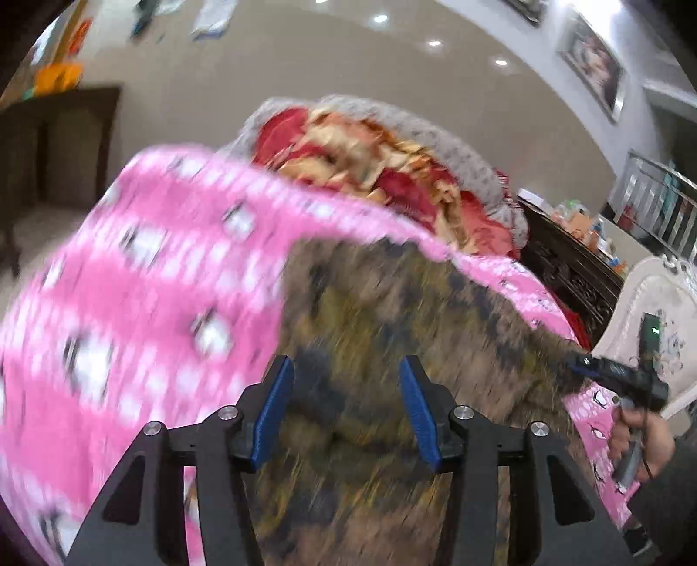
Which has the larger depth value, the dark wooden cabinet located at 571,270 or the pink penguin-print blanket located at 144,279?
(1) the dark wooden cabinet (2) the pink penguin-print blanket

(1)

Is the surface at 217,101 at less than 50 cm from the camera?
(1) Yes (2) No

(2)

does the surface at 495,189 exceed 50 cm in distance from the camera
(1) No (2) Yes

(2)

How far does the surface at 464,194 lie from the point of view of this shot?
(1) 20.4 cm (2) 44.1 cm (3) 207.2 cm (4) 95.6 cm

(4)

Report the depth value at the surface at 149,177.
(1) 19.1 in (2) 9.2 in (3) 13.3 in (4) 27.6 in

(2)

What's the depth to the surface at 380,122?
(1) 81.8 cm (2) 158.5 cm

(1)

